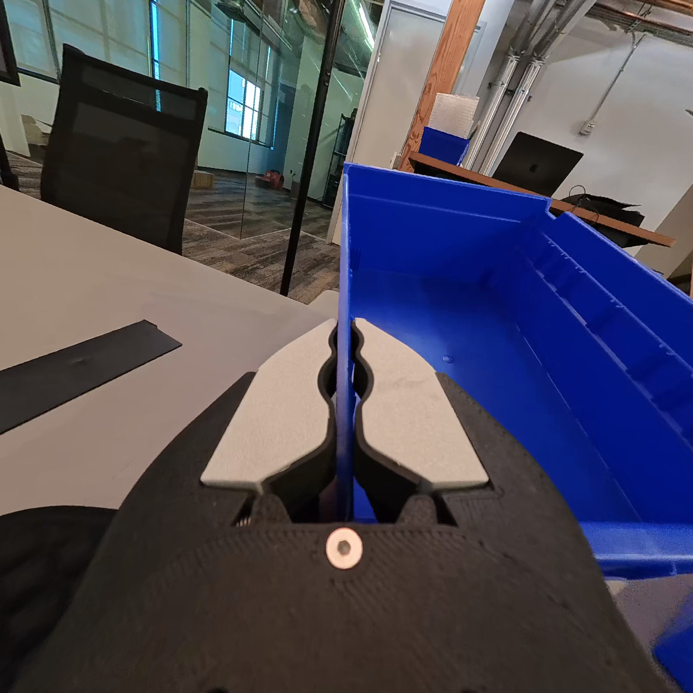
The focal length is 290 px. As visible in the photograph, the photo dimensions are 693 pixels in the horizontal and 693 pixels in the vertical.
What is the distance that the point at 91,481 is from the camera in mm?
222

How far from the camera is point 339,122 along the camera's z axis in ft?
14.83

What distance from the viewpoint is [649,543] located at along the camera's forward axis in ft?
0.36

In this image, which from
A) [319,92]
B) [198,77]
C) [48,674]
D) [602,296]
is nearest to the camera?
[48,674]

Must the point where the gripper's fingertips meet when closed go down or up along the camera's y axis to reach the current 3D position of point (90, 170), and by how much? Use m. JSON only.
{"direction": "up", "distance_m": 0.476}

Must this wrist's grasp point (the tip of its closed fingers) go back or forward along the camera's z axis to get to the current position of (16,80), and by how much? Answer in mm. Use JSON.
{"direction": "forward", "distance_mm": 668}

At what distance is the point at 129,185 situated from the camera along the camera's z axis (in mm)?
786

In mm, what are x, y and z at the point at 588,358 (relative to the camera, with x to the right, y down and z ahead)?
(185, 9, 222)

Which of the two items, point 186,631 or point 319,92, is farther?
point 319,92

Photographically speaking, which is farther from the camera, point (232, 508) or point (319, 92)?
point (319, 92)

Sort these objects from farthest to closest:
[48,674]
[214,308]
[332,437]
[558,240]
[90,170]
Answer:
[90,170], [214,308], [558,240], [332,437], [48,674]

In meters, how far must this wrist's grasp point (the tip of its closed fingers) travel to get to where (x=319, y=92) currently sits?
1.62

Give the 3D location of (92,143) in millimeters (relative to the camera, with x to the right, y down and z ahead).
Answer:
(-692, -555, 793)

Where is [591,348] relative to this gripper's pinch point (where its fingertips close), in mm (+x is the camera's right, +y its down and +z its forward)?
(187, 12, 79)

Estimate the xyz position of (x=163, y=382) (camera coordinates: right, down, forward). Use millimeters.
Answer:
(-203, 40, 324)

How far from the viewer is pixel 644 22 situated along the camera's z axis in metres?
2.79

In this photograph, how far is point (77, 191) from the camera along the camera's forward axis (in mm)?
819

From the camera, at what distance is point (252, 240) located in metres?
3.11

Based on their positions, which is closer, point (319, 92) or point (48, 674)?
point (48, 674)

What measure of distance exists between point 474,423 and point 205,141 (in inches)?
257.43

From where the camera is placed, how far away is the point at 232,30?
4733 millimetres

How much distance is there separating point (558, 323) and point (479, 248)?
117mm

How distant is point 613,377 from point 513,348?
7.8 cm

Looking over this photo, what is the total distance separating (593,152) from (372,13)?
10.037ft

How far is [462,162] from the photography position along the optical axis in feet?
11.80

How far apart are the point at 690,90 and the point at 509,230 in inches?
198.70

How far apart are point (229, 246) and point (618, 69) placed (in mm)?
4480
